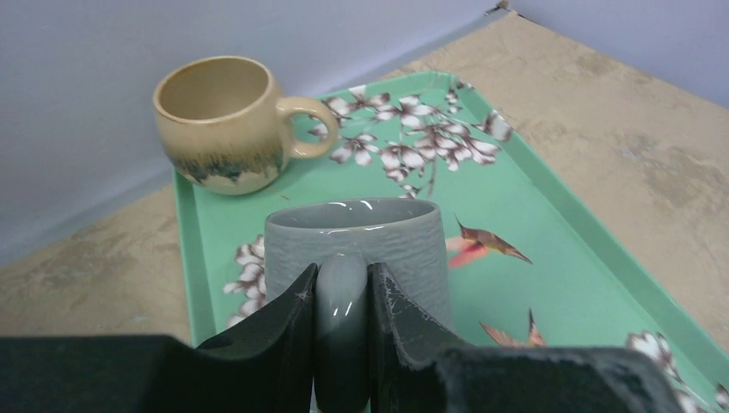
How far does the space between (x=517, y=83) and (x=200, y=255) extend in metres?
0.383

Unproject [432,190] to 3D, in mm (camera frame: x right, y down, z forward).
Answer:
(55, -17, 324)

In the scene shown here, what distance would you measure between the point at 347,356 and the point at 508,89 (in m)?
0.399

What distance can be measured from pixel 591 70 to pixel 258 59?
15.37 inches

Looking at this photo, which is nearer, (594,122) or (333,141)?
(333,141)

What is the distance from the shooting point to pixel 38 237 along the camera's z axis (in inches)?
11.93

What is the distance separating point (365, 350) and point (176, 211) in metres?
0.238

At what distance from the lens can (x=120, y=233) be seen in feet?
0.986

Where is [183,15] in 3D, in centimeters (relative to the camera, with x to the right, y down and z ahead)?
(-14.7, -15.3, 28.8)

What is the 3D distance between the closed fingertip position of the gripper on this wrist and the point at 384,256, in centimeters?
1.5

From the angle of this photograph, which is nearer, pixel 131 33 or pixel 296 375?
pixel 296 375

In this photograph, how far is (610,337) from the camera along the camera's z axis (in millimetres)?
248

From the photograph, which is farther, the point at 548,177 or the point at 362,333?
the point at 548,177

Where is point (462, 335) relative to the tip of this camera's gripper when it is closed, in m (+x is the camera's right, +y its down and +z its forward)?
(0.070, 0.060, 0.100)

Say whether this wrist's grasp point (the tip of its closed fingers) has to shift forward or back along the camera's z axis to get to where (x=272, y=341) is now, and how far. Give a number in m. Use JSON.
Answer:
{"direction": "back", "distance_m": 0.073}

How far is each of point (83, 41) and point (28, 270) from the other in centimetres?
17.7

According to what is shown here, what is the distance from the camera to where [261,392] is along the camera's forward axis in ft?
0.203

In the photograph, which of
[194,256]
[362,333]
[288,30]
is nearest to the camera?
[362,333]

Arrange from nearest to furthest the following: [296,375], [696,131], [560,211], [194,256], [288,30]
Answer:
[296,375], [194,256], [560,211], [288,30], [696,131]

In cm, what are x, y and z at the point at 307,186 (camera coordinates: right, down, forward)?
(-5.5, -2.1, 32.7)

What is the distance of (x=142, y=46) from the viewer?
0.926 ft

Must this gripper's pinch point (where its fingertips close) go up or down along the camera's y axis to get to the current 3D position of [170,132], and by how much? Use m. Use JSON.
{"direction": "up", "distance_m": 0.079}

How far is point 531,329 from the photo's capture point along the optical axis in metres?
0.251

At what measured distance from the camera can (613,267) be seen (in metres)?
0.278

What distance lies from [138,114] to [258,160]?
0.127m

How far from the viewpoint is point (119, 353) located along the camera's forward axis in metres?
0.033

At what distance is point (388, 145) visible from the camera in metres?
0.358
